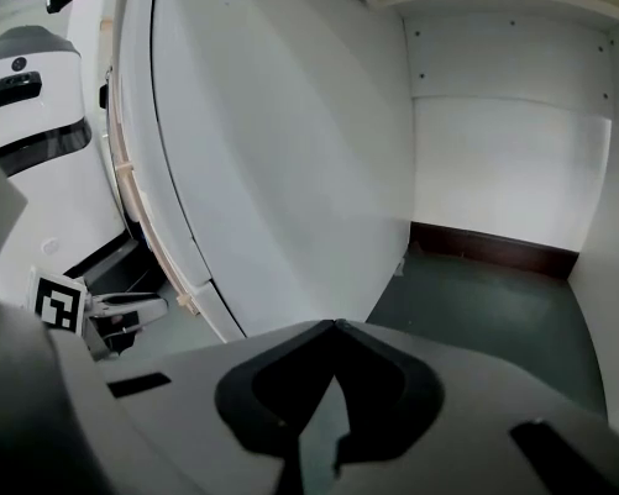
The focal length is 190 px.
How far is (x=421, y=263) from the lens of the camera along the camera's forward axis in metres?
0.517

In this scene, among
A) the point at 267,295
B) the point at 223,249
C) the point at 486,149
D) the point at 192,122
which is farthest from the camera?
the point at 486,149

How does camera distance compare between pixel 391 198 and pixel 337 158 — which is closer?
pixel 337 158

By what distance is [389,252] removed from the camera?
41.9 cm

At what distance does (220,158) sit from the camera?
0.353 ft

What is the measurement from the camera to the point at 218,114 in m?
0.096

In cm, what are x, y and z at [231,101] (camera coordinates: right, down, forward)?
(-5.3, -9.2, 9.8)

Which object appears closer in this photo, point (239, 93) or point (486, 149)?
point (239, 93)

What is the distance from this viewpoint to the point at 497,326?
28.1 centimetres

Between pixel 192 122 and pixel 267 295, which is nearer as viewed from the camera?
pixel 192 122

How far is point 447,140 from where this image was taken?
365 millimetres

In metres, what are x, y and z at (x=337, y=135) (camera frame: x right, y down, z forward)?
(0.029, -0.124, 0.183)

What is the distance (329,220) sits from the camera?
0.687 feet

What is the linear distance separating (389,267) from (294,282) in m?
0.341

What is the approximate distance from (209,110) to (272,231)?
0.098 meters

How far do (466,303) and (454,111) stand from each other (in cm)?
49.2

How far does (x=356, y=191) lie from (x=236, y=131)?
0.173 meters

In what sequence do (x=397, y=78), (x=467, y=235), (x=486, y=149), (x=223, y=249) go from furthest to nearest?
(x=467, y=235), (x=486, y=149), (x=397, y=78), (x=223, y=249)

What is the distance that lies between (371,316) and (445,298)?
0.198 metres

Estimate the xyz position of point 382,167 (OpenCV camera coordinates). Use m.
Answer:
(0.124, -0.138, 0.288)

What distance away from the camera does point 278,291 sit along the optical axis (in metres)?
0.176

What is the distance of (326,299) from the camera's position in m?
0.245

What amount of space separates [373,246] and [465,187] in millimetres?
355
